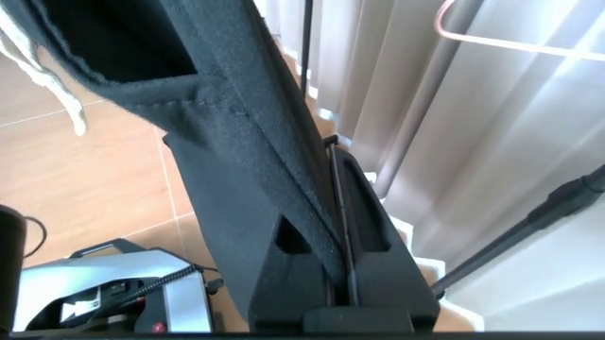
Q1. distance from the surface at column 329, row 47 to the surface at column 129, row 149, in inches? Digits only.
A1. 39.5

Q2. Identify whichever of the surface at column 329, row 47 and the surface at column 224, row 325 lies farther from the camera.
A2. surface at column 329, row 47

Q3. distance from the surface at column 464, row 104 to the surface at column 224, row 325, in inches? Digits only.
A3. 37.6

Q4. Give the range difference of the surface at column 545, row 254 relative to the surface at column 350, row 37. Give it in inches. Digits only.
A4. -19.0

